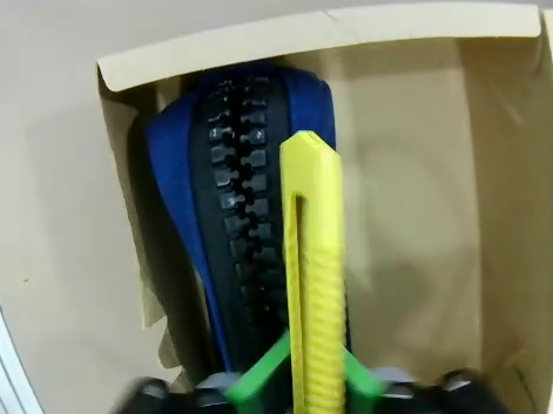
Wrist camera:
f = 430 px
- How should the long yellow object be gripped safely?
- By its sides, keeping clear of any blade.
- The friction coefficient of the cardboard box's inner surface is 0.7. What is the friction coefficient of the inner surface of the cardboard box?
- The friction coefficient of the box's inner surface is 0.7.
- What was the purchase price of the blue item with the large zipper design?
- The price of that item cannot be determined from the photo.
- what is distance between the knife at (x=314, y=289) and the pouch at (x=179, y=170)
Measure in cm.
- Somewhere around 7.2 cm.
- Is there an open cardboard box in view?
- Yes, an open cardboard box is in view.
